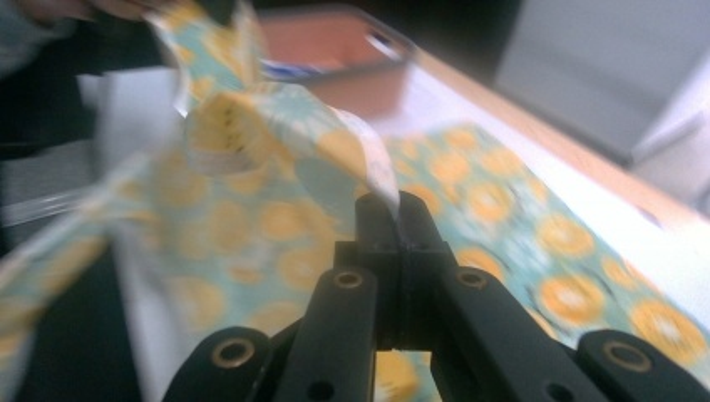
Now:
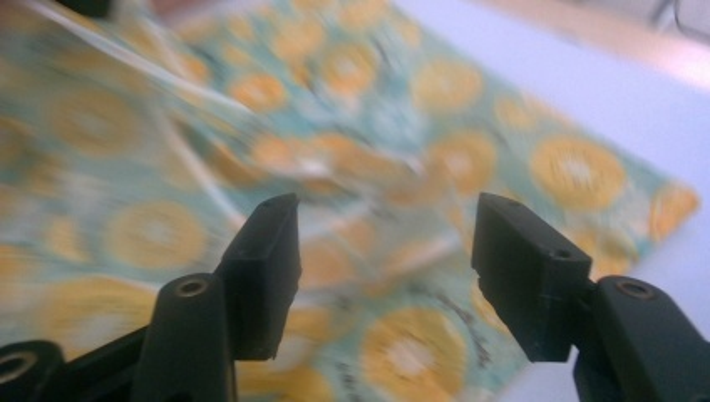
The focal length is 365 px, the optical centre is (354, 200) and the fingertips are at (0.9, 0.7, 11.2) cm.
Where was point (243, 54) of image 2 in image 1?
[408, 167]
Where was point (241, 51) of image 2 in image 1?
[407, 164]
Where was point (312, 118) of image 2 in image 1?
[463, 232]
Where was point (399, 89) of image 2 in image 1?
[527, 228]
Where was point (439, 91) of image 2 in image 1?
[559, 239]
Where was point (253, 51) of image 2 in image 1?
[416, 167]
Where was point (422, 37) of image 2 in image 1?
[547, 196]
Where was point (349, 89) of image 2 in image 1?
[488, 218]
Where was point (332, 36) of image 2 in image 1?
[477, 173]
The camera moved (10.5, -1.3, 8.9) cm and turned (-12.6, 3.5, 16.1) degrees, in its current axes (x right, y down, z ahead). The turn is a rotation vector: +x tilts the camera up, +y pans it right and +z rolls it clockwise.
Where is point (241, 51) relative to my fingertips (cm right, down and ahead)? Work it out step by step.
Same point in image 1: (407, 164)
Lens distortion: small
Without the rotation = (407, 164) rotated by (12.6, -3.5, -16.1) degrees = (363, 70)
Parallax in x = 363 - 241 = 122 px
Pixels from centre = 363 - 354 = 9 px
Depth = (focal length * move right - pixels from centre * move ahead) / parallax = (365 * 10.5 - 9 * 8.9) / 122 = (3832.5 - 80.1) / 122 = 3752.4 / 122 = 30.8 cm
Right of the camera ≈ -9.5 cm
Down from the camera ≈ -12.7 cm
Offset = (right, down, depth) - fingertips = (-9.5, -12.7, 30.8) - (0.9, 0.7, 11.2) = (-10.4, -13.4, 19.6) cm
Between the fingers? no
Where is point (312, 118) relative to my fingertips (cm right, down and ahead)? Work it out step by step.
Same point in image 1: (463, 232)
Lens distortion: small
Without the rotation = (463, 232) rotated by (12.6, -3.5, -16.1) degrees = (434, 124)
Parallax in x = 434 - 312 = 122 px
Pixels from centre = 434 - 354 = 80 px
Depth = (focal length * move right - pixels from centre * move ahead) / parallax = (365 * 10.5 - 80 * 8.9) / 122 = (3832.5 - 712) / 122 = 3120.5 / 122 = 25.6 cm
Right of the camera = (x - centre x) * depth / focal length = (312 - 354) * 25.6 / 365 = -2.9 cm
Down from the camera = (y - centre y) * depth / focal length = (118 - 200) * 25.6 / 365 = -5.8 cm
Offset = (right, down, depth) - fingertips = (-2.9, -5.8, 25.6) - (0.9, 0.7, 11.2) = (-3.8, -6.5, 14.4) cm
Between the fingers? no
